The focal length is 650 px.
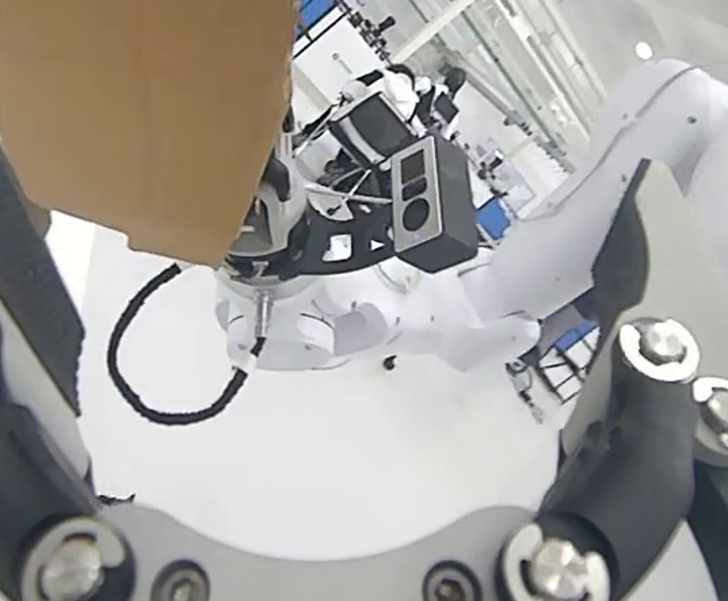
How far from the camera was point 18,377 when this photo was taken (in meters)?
0.080

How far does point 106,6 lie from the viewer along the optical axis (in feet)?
0.482

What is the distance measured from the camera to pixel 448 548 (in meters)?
0.069

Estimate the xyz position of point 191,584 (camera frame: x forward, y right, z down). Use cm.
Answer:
(6.8, -1.6, 2.6)

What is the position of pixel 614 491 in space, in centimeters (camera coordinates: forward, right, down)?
(7.6, 2.6, 2.0)

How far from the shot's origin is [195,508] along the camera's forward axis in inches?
66.18

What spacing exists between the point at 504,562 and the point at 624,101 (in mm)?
539

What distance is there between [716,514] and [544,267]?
0.516 m

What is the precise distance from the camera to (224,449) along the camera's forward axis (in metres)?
1.932

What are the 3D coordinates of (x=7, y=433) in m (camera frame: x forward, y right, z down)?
(0.074, -0.040, 0.015)

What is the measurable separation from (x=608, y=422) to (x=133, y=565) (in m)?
0.055

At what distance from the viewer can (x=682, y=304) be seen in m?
0.096

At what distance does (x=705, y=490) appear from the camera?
0.292 ft

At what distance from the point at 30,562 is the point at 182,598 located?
1.4 cm

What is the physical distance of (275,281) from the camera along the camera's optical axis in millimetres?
386

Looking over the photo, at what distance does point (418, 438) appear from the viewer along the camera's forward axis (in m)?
3.355

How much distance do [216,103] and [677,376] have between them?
133mm
